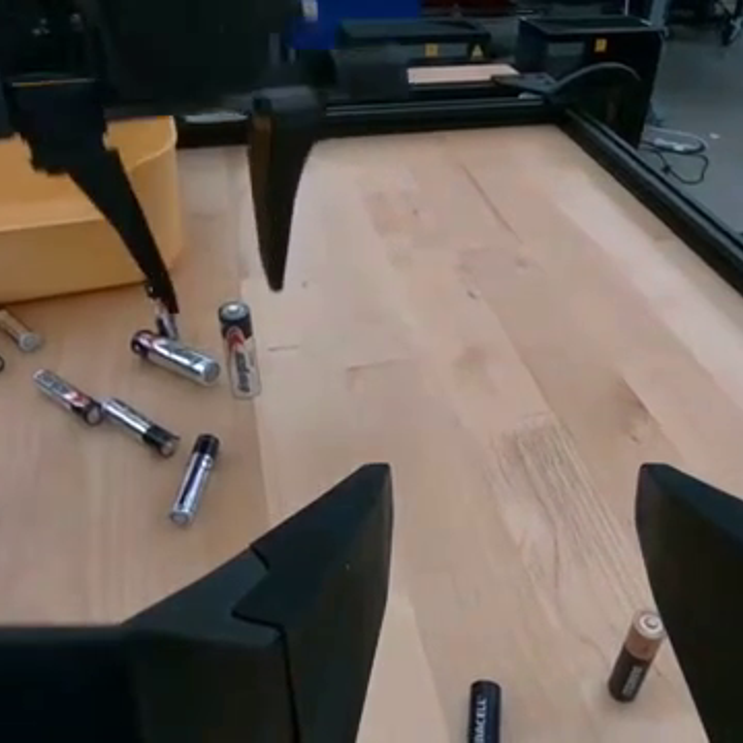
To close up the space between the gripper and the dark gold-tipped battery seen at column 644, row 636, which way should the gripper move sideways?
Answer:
right
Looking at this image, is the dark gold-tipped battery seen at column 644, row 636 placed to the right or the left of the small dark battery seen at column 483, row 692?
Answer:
right
